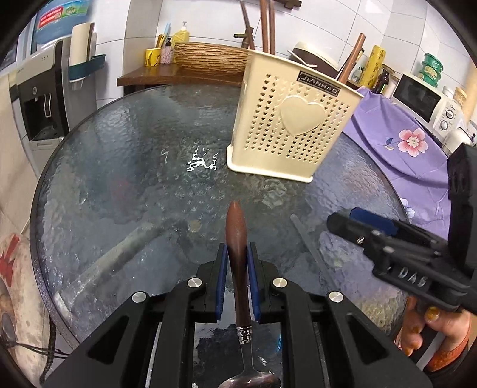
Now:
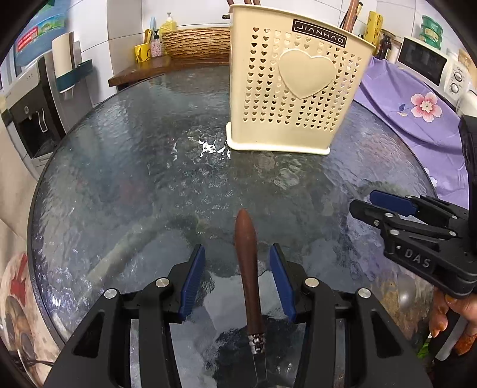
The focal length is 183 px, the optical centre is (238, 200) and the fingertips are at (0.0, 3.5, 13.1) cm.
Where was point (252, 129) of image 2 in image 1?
[250, 155]
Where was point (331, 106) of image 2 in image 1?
[318, 144]
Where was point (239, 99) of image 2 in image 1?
[244, 131]
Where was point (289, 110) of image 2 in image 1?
[282, 144]
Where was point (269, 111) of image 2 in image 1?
[266, 142]
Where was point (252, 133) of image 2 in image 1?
[249, 158]
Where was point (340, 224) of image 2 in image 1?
[314, 240]
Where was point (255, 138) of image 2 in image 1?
[251, 163]
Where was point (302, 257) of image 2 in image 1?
[280, 262]
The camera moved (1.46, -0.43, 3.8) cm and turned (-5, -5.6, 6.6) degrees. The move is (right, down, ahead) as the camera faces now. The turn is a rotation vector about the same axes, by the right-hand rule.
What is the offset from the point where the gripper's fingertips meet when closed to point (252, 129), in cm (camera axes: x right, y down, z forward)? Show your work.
In image 1: (250, 155)
Lens distortion: small
Corrected for the turn = (250, 155) rotated by (5, 5.6, -6.6) degrees = (262, 135)
Parallax in x = 262 - 252 = 10 px
Pixels from centre = 262 - 238 = 24 px
Depth = (focal length × move right - pixels from centre × move ahead) / parallax = (183 × 1.46 - 24 × 3.8) / 10 = (267.18 - 91.2) / 10 = 175.98 / 10 = 17.6 cm
Right of the camera ≈ 1.5 cm
Down from the camera ≈ -7.3 cm
From the fingertips = (right, down, depth) - fingertips = (1.5, -7.3, 17.6) - (0.0, 3.5, 13.1) = (1.5, -10.8, 4.5) cm
Between the fingers? no
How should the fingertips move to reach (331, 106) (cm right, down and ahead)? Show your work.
In image 1: (318, 144)
Lens distortion: too large to triangulate
Depth ≈ 15.8 cm
Right of the camera ≈ 9.9 cm
Down from the camera ≈ -10.0 cm
From the fingertips = (right, down, depth) - fingertips = (9.9, -10.0, 15.8) - (0.0, 3.5, 13.1) = (9.9, -13.5, 2.7) cm
Between the fingers? no
